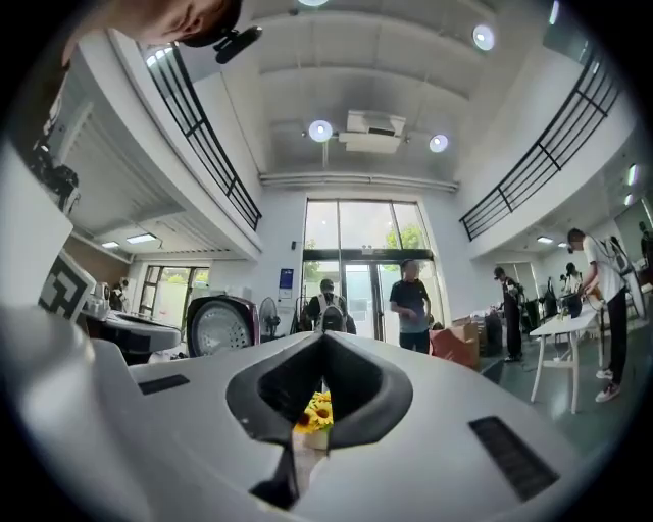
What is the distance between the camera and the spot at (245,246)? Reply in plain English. I'd estimate 2.86 m.
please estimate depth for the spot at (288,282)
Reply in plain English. Close to 3.27 m.
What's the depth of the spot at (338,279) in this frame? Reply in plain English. I'd estimate 3.58 m.
